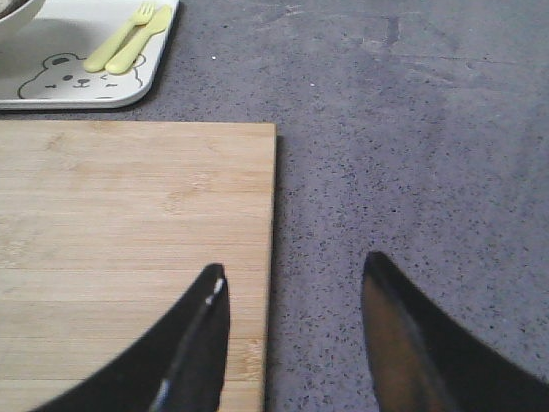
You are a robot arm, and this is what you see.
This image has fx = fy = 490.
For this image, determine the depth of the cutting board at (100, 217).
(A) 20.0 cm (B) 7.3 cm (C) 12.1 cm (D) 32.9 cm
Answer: D
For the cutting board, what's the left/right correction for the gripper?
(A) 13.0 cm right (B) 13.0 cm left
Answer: B
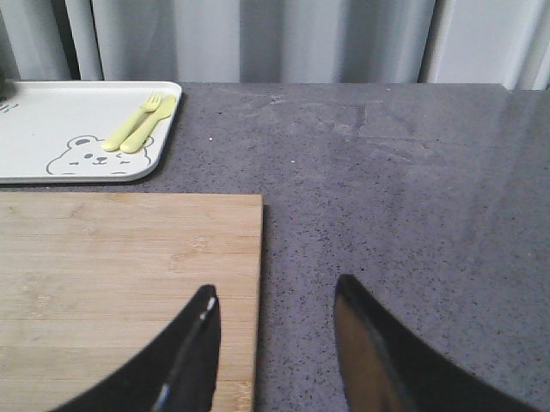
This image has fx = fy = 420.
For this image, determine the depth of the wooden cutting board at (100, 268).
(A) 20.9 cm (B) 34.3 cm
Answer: B
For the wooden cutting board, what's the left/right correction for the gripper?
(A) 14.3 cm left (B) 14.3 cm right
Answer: A
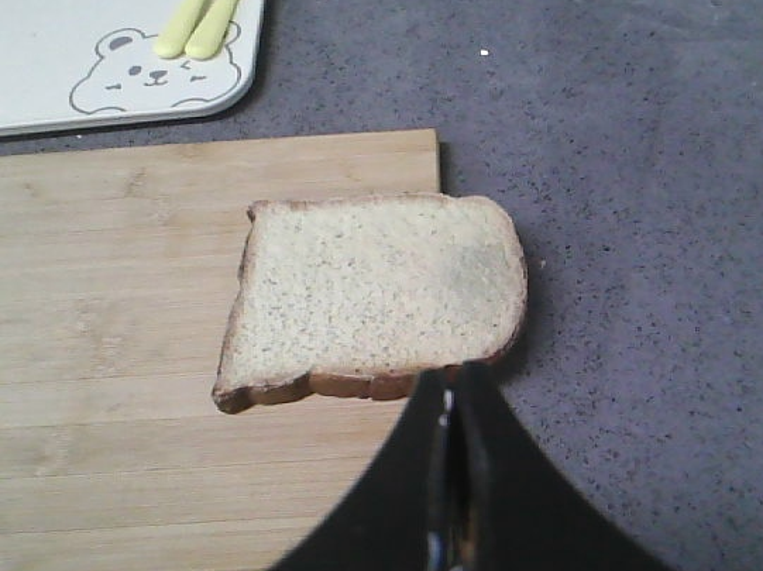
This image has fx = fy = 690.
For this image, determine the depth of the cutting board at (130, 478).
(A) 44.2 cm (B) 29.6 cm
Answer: B
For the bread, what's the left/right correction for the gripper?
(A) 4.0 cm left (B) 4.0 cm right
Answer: A
